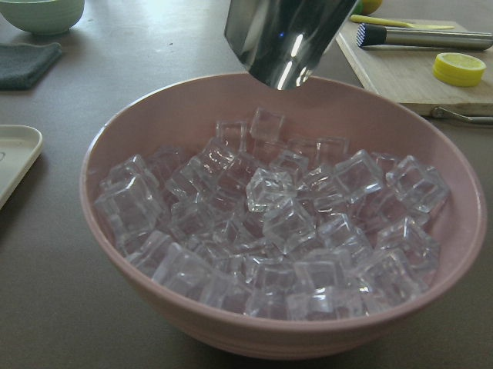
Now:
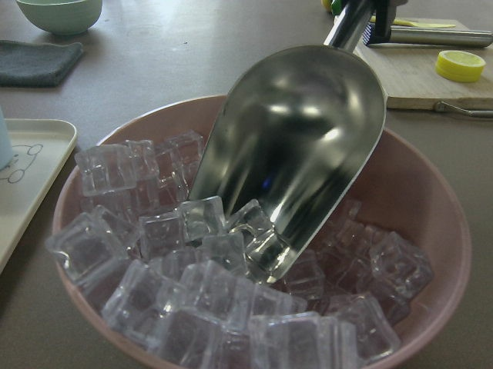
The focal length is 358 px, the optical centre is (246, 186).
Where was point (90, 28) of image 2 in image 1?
[72, 28]
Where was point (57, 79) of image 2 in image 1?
[30, 81]
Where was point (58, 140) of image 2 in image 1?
[22, 147]
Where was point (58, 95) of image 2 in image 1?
[29, 99]
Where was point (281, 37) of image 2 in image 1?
hidden
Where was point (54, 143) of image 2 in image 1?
[18, 151]
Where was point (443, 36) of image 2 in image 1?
[441, 38]
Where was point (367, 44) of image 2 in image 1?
[361, 45]
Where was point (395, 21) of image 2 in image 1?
[391, 22]
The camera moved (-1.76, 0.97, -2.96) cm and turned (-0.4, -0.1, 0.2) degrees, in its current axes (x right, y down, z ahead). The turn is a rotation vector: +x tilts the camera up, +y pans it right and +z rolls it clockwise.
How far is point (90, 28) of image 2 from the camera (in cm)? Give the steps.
Match in image 1: (72, 28)
Lens distortion: small
Without the rotation = (72, 28) rotated by (0.4, 0.1, -0.2) degrees = (72, 26)
Shift in x = 72 - 90 = -18 px
Pixels from centre = 72 - 246 = -174 px
Depth = (focal length * move right - pixels from centre * move ahead) / shift = (358 * (-1.76) - (-174) * (-2.96)) / (-18) = (-630.08 - 515.04) / (-18) = -1145.12 / (-18) = 63.6 cm
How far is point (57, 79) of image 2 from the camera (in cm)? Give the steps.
Match in image 1: (30, 81)
Lens distortion: small
Without the rotation = (30, 81) rotated by (0.4, 0.1, -0.2) degrees = (30, 79)
Shift in x = 30 - 57 = -27 px
Pixels from centre = 30 - 246 = -216 px
Depth = (focal length * move right - pixels from centre * move ahead) / shift = (358 * (-1.76) - (-216) * (-2.96)) / (-27) = (-630.08 - 639.36) / (-27) = -1269.44 / (-27) = 47.0 cm
